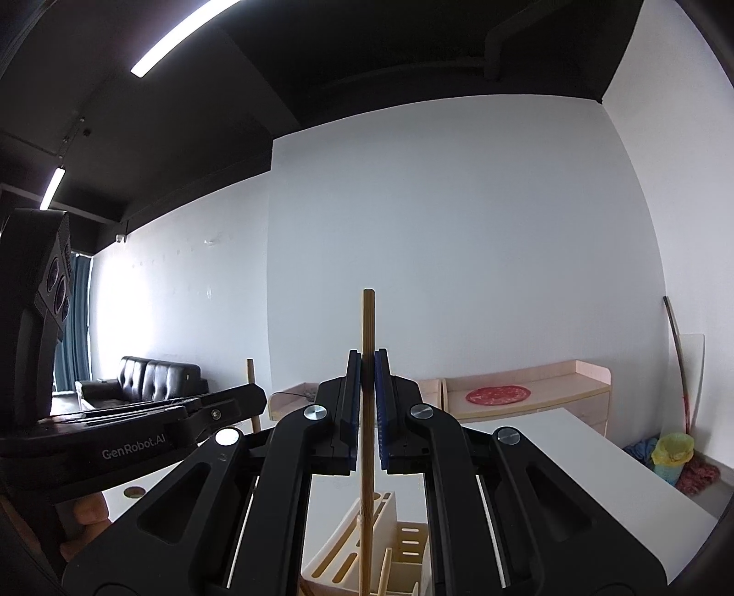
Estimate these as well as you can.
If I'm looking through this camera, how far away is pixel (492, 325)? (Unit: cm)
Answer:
The camera is 137.2 cm from pixel (492, 325).
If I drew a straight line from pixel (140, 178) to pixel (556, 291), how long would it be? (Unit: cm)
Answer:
Roughly 423.7 cm in a straight line.
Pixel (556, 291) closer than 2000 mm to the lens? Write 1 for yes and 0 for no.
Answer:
1
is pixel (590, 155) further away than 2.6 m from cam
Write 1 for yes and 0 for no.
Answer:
0
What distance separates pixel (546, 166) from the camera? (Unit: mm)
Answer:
1355 mm from the camera.
